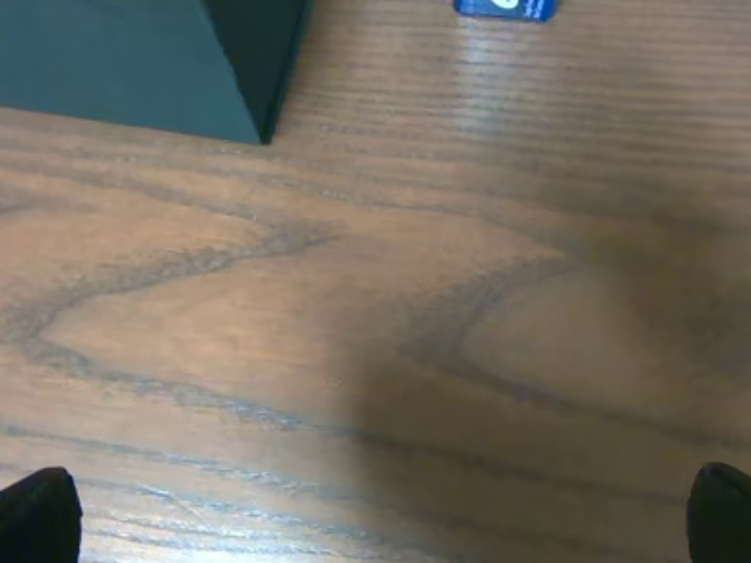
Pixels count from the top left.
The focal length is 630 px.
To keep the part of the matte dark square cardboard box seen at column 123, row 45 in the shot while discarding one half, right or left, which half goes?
right

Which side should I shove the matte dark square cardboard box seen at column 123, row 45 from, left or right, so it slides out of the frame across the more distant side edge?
left

